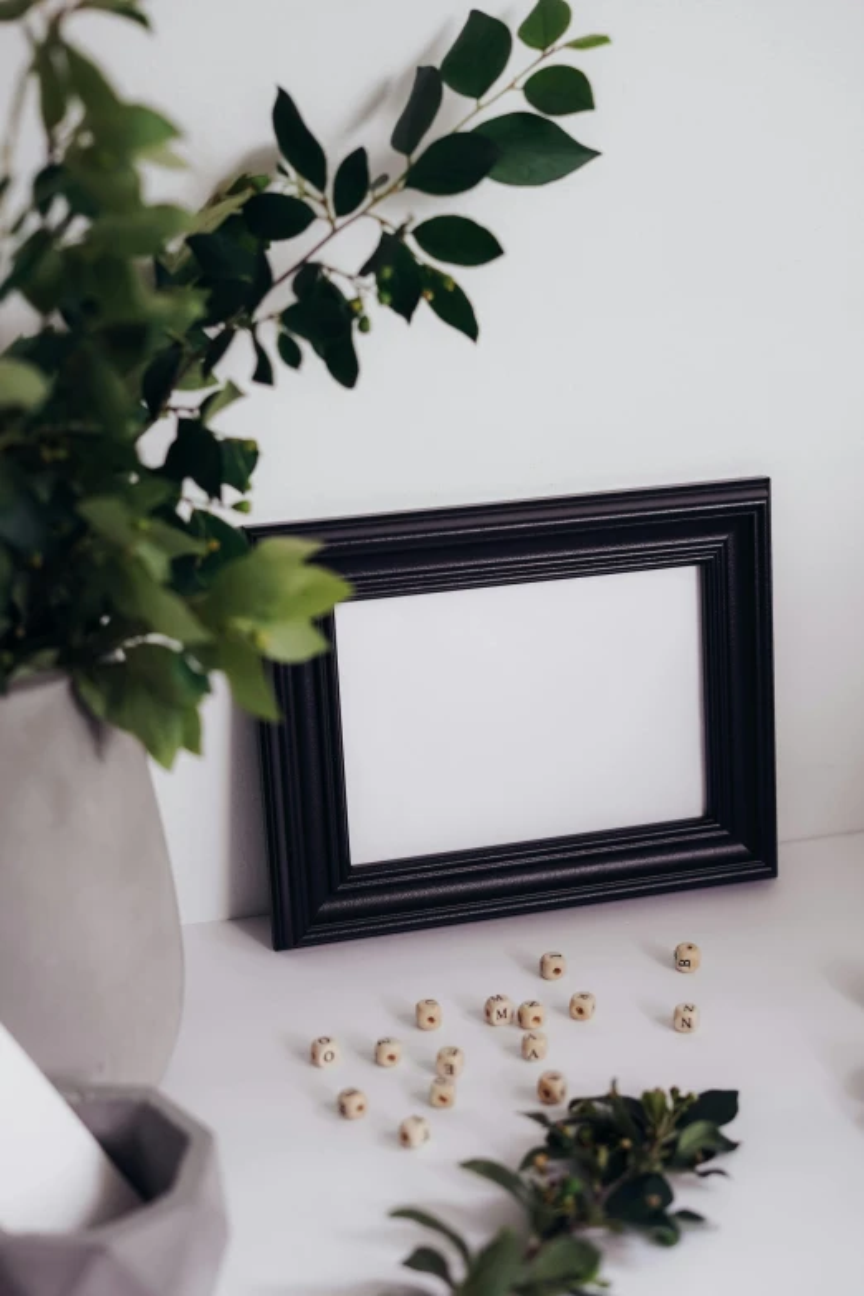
Where along the depth axis is the black picture frame, counting from the camera (inches)? Tell me briefly.
Somewhere near 35.7 in.
If you measured straight from the blank white photo insert at <522, 712> to the black picture frame at <553, 861> with a ruler, what would you get (inches)? Tell me briefly.
My estimate is 2.5 in.
Point <628, 517> to point <747, 897>, how far (inches)? Tell me briefly.
Roughly 6.7 in.
In the actual world, point <712, 755> is how far from point <666, 181> (inches)? Tell me briefly.
They're about 9.5 in apart.
Give the depth of the blank white photo insert relative to the camera. (in inches) Tell me briefly.
It's about 35.6 in away.
What's the z-distance of point <712, 755> from the camera (inches)? Tell me briefly.
The camera is 36.4 in from point <712, 755>.
